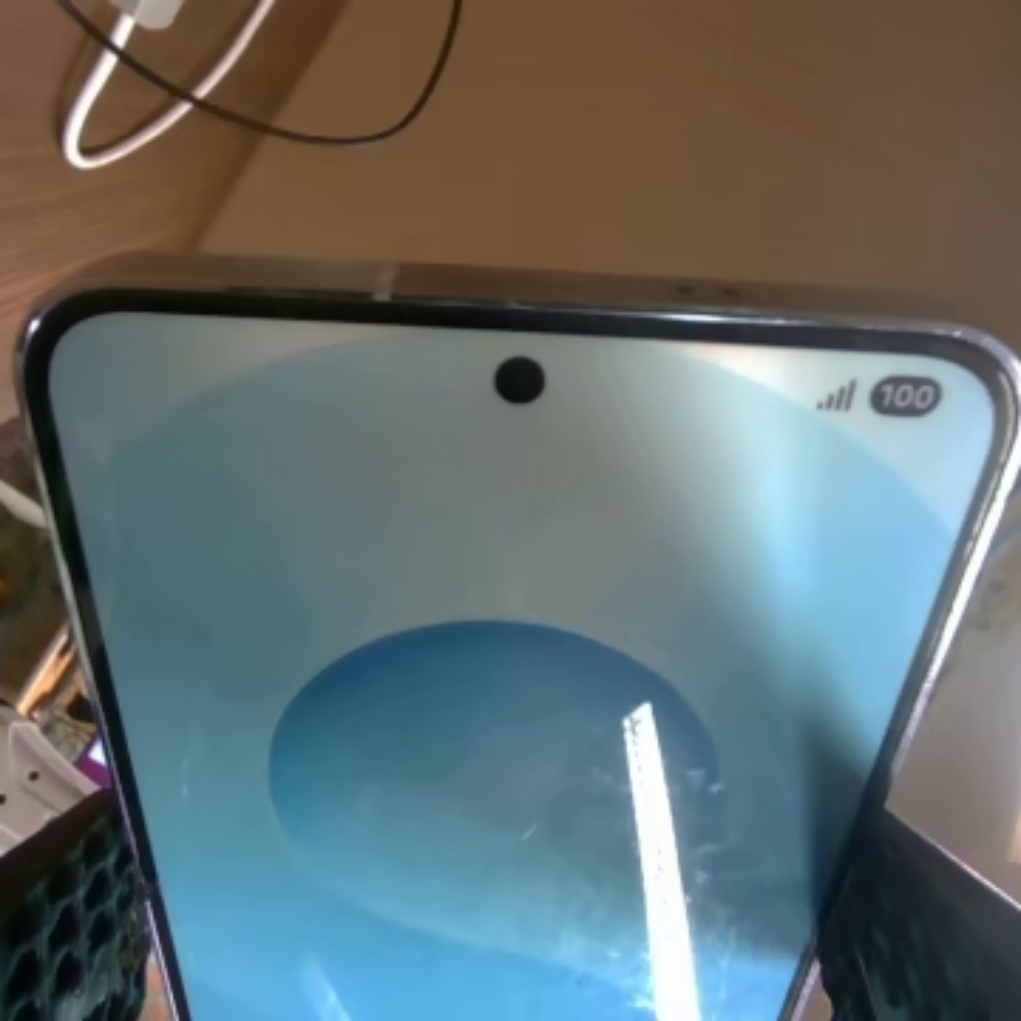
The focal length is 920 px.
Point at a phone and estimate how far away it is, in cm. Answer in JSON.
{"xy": [526, 534], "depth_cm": 7.2}
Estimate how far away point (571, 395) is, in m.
0.067
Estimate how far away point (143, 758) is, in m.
0.083
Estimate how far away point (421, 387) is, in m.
0.067
